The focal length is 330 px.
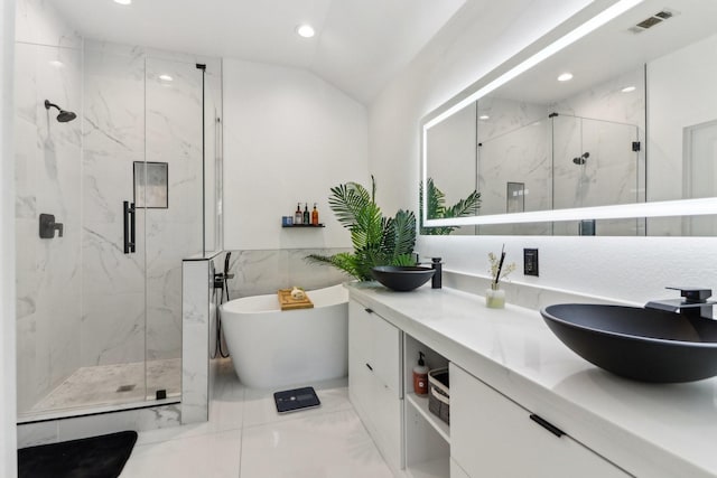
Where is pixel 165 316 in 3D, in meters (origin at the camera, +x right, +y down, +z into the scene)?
(-1.52, 0.61, 2.61)

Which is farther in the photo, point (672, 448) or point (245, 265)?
point (245, 265)

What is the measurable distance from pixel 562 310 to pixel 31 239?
287cm

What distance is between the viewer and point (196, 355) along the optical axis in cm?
207

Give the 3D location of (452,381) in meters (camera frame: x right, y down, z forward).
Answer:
(0.30, 0.46, 1.07)

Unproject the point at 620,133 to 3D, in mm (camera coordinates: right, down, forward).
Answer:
(912, -367, 1157)

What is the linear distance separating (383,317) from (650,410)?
1.11 meters

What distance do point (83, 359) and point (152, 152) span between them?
1695 mm

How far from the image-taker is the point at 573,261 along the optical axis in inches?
51.9

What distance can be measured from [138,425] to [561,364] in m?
2.26

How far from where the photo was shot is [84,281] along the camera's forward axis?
2.62 m

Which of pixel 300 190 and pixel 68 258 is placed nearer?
pixel 68 258

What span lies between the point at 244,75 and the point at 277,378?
273cm

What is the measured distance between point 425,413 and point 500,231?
95 cm

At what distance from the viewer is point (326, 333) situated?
2514mm

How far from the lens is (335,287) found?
3.26 meters

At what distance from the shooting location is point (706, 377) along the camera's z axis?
0.61m

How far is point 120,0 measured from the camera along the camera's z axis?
2344 mm

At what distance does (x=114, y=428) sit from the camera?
6.28 ft

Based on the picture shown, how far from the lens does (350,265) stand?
2.44 meters

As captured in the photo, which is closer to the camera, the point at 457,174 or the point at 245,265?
the point at 457,174

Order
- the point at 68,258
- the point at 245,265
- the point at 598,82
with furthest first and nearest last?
the point at 245,265
the point at 68,258
the point at 598,82

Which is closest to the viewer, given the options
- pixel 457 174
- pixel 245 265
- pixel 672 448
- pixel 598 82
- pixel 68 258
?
pixel 672 448
